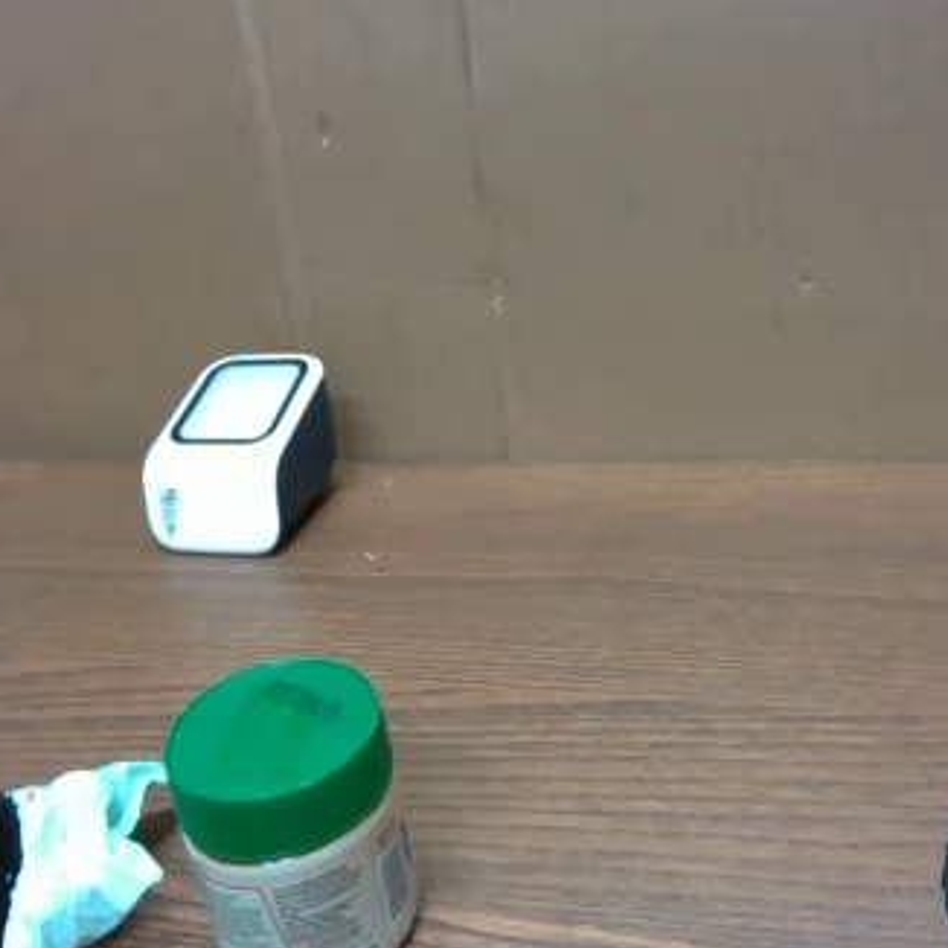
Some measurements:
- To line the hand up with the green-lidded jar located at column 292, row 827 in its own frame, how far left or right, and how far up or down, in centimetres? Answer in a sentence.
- In the gripper frame, pointing the fingers straight at the green-lidded jar located at column 292, row 827 calls for a shift of 5.8 centimetres to the left and 12.0 centimetres down.
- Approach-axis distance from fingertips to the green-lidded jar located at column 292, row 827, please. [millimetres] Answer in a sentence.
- To be level with the green-lidded jar located at column 292, row 827, the gripper must still advance 125 millimetres.
